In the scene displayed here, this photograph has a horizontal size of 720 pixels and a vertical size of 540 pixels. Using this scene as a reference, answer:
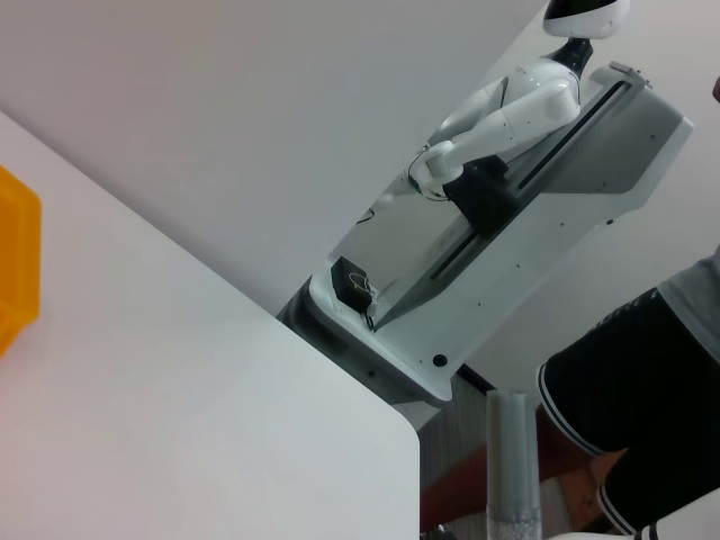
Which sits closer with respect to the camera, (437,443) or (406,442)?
(406,442)

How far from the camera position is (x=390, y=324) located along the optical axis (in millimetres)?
2058

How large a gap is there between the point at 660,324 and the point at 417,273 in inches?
37.37

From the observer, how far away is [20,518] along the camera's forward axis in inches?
14.35

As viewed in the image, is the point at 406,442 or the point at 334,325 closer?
the point at 406,442

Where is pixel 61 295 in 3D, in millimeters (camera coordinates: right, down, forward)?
(-218, 17, 517)

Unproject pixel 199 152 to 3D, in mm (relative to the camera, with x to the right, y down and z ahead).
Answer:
(-149, -118, 672)

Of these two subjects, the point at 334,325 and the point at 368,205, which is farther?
the point at 334,325

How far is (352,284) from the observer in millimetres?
2100

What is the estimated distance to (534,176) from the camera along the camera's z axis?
1891 millimetres

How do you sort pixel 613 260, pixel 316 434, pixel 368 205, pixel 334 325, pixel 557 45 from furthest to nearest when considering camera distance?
1. pixel 613 260
2. pixel 557 45
3. pixel 334 325
4. pixel 368 205
5. pixel 316 434

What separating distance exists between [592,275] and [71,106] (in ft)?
7.440

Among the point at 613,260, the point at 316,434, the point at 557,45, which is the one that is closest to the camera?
the point at 316,434

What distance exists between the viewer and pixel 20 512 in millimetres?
367

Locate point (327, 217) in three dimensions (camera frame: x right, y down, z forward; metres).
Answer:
(-0.025, -0.056, 0.691)

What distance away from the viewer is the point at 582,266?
258.8 cm

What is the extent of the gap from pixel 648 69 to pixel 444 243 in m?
0.946

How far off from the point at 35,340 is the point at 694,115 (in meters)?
2.373

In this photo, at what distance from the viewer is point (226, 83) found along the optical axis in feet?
2.116

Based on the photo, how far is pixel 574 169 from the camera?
6.009 ft

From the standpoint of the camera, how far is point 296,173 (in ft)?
2.212

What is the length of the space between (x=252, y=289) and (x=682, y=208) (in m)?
2.157

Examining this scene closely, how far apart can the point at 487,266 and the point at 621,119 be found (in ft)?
1.685
